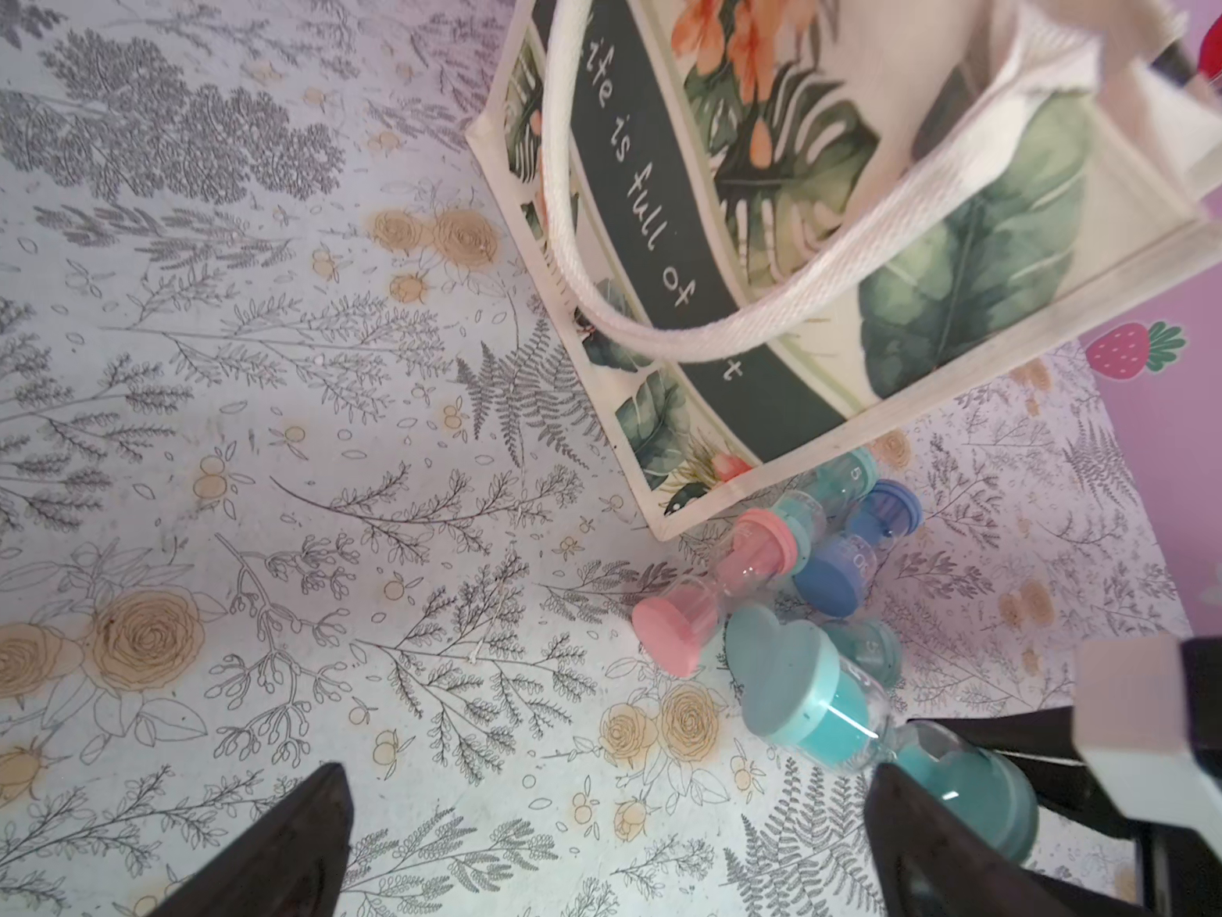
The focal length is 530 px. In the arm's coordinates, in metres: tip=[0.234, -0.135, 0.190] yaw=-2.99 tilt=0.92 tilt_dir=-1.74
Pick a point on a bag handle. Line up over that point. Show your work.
Bag handle: pixel (1048, 59)
Spot straight below the gripper: (467, 740)
Gap right in the picture ≈ 0.082 m
Gap up in the picture ≈ 0.143 m
Picture right, in the arm's axes = (cos(yaw), sin(yaw)) = (cos(-2.99), sin(-2.99)) = (-0.989, -0.151)
Picture up, in the arm's axes = (-sin(yaw), cos(yaw)) = (0.151, -0.989)
Move = gap right * picture right + gap up * picture up = 0.082 * (-0.989, -0.151) + 0.143 * (0.151, -0.989) = (-0.060, -0.154) m
Target = tip + move = (0.234, -0.135) + (-0.060, -0.154) = (0.174, -0.289) m
Distance to move = sqrt((-0.060)^2 + (-0.154)^2) = 0.165 m
Already lined up (within 0.02 m)? 0.165 >= 0.02, so no
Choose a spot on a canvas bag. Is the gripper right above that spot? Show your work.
Canvas bag: pixel (829, 202)
Spot straight below the gripper: (467, 740)
Gap right in the picture ≈ 0.076 m
Gap up in the picture ≈ 0.162 m
Picture right, in the arm's axes = (cos(yaw), sin(yaw)) = (cos(-2.99), sin(-2.99)) = (-0.989, -0.151)
Picture up, in the arm's axes = (-sin(yaw), cos(yaw)) = (0.151, -0.989)
Move = gap right * picture right + gap up * picture up = 0.076 * (-0.989, -0.151) + 0.162 * (0.151, -0.989) = (-0.051, -0.172) m
Target = tip + move = (0.234, -0.135) + (-0.051, -0.172) = (0.183, -0.307) m
Distance to move = sqrt((-0.051)^2 + (-0.172)^2) = 0.179 m
Lined up (within 0.02 m)? 0.179 >= 0.02, so no
